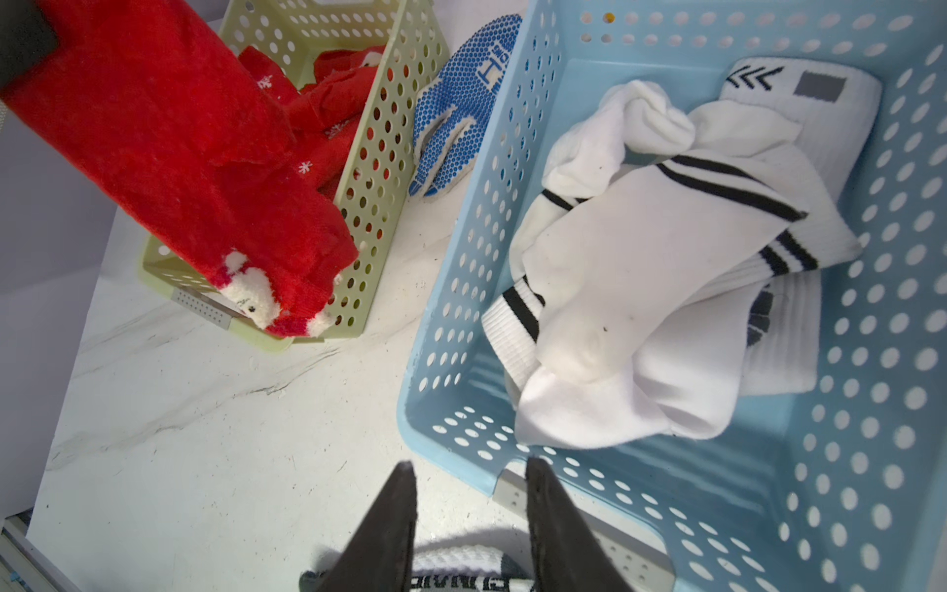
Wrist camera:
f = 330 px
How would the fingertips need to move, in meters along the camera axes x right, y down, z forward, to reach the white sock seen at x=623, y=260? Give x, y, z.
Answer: (0.079, -0.064, 0.075)
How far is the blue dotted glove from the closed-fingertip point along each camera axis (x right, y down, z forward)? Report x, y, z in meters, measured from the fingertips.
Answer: (-0.011, -0.206, 0.201)
